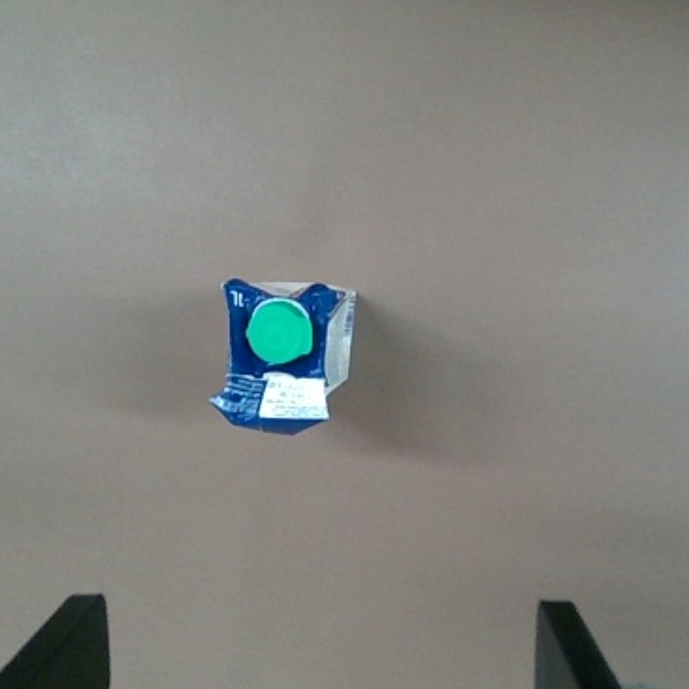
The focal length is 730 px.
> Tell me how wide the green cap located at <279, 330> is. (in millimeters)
34 millimeters
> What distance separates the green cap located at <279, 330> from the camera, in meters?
0.377 meters
